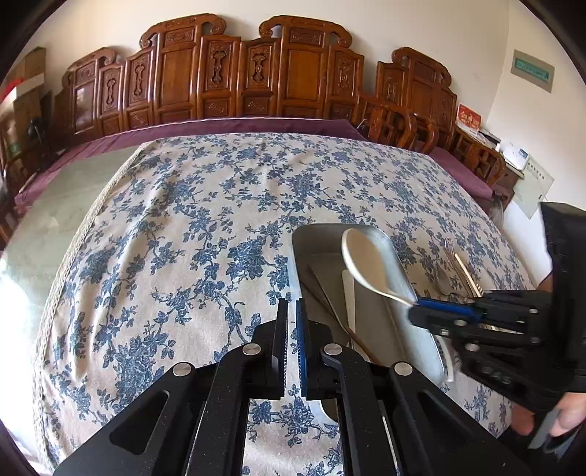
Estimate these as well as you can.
Which one is less deep in the scene, the spot at (363, 192) or the spot at (184, 327)?
A. the spot at (184, 327)
B. the spot at (363, 192)
-> A. the spot at (184, 327)
Which one is less deep in the scene, the spot at (134, 98) or the spot at (110, 169)?
A. the spot at (134, 98)
B. the spot at (110, 169)
-> B. the spot at (110, 169)
Which one is less deep in the scene, the spot at (308, 93) or the spot at (215, 197)?
A. the spot at (308, 93)
B. the spot at (215, 197)
-> B. the spot at (215, 197)
